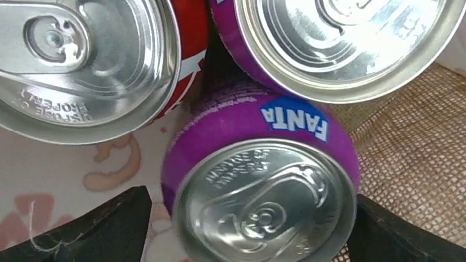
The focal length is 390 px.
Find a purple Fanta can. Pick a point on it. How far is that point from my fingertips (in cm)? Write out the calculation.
Where the fingertips would meet: pixel (245, 197), depth ≈ 14.9 cm
Purple Fanta can: pixel (261, 173), depth ≈ 10.1 cm
Forward = object depth - fingertip depth = 10.1 - 14.9 = -4.8 cm
Right of the fingertips ≈ 0.5 cm
Down from the fingertips ≈ -1.2 cm
Total distance = √(forward² + right² + down²) = √((-4.8)² + 0.5² + (-1.2)²) = 5.0 cm
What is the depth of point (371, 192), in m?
0.162
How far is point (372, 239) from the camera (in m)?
0.114
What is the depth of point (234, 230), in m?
0.108
